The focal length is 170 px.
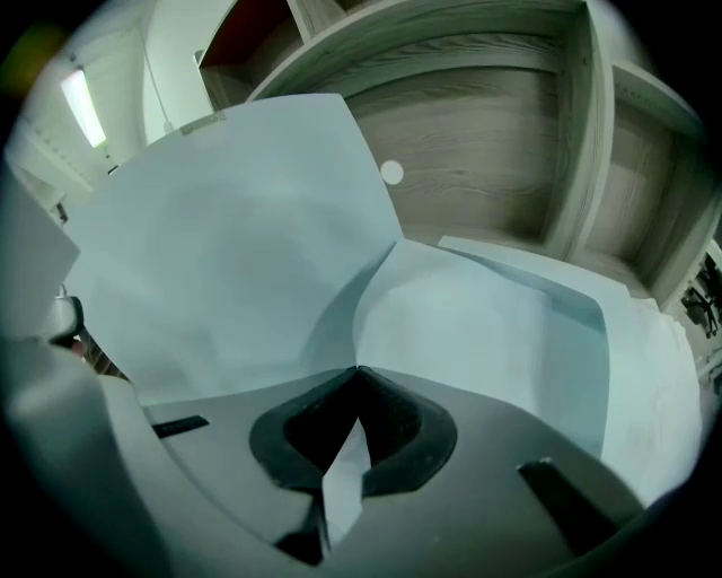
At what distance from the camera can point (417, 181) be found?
0.29 m

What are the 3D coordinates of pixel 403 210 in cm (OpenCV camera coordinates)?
(9.2, -16.7, 35.4)

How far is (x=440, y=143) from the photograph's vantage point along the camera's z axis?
225 mm

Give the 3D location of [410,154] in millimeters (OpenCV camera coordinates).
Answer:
(89, -244, 263)

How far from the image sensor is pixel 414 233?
0.34 meters

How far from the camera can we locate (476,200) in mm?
261

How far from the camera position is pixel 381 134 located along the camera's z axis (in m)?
0.26

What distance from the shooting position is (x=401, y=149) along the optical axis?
26.4 centimetres

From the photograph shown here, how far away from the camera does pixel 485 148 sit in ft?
0.63

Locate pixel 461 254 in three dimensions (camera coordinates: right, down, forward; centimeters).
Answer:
(11.8, -3.7, 18.2)

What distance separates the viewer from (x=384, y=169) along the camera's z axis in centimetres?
30.8

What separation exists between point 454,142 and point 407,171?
101 mm

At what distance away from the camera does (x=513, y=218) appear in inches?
9.47
